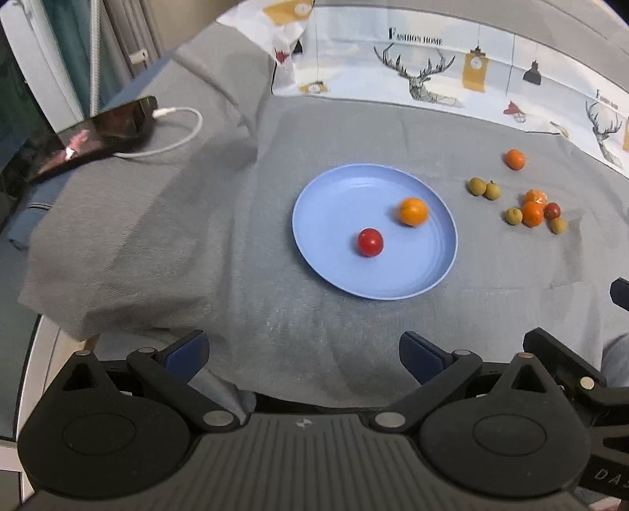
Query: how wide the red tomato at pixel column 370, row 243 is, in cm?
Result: 3.1 cm
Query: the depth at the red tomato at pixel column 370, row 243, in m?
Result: 0.312 m
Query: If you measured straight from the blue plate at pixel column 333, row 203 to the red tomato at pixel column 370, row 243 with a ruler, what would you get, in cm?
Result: 8.2 cm
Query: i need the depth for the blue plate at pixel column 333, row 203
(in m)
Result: 0.364 m
